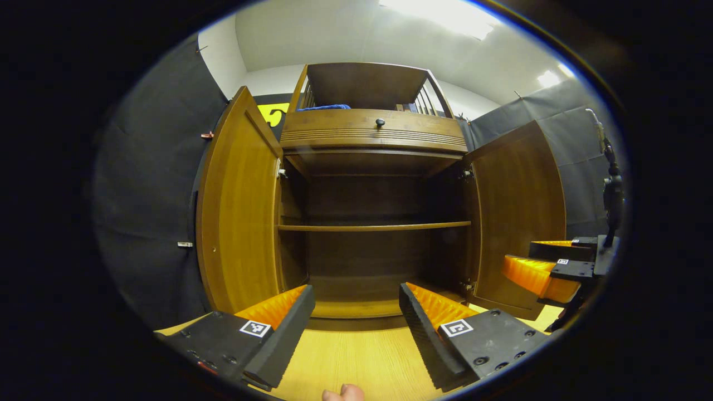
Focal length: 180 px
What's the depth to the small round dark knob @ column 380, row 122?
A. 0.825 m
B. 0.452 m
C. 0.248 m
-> B.
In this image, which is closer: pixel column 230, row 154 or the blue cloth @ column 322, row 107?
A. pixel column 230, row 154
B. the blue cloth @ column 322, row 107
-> A.
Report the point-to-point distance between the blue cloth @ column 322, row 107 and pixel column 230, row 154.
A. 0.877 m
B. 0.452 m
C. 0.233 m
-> B.
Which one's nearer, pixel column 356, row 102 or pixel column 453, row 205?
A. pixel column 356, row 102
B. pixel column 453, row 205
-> B.
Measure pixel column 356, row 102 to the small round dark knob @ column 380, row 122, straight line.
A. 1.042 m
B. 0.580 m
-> B.
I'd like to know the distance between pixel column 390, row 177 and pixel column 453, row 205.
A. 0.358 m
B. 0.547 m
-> A.
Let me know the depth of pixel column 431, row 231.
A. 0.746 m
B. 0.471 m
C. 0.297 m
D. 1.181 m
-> A.
